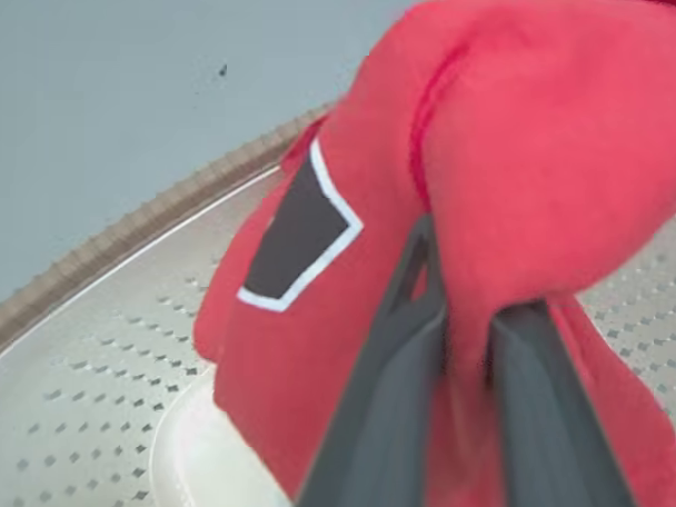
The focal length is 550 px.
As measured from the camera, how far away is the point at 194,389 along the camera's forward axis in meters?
0.33

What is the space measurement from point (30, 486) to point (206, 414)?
0.10 metres

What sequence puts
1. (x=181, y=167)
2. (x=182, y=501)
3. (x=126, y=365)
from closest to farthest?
(x=126, y=365) < (x=182, y=501) < (x=181, y=167)

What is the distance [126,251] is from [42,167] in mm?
221

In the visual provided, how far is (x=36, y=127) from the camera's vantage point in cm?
40.6

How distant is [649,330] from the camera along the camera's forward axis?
0.24 m

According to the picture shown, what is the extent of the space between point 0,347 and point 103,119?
22.8cm

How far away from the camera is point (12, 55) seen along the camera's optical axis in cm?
42.3

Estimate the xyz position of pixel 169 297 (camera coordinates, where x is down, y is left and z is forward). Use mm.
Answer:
(17, 68, 254)

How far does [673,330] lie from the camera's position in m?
0.23

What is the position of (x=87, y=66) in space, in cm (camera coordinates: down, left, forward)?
(-13.2, 17.2, 41.4)

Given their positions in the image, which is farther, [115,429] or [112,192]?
[112,192]

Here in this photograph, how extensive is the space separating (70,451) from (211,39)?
0.28m

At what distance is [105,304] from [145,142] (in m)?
0.19

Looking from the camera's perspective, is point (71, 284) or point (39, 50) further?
point (39, 50)

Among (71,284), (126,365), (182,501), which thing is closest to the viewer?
(71,284)

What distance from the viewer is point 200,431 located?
0.34 meters

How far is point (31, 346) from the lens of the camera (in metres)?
0.22

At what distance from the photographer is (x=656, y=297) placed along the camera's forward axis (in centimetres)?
22.5

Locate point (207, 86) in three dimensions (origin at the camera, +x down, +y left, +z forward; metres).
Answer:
(-0.118, 0.090, 0.401)

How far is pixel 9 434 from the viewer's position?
0.768ft

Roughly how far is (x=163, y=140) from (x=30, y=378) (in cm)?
20.3

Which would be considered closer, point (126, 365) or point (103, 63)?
point (126, 365)
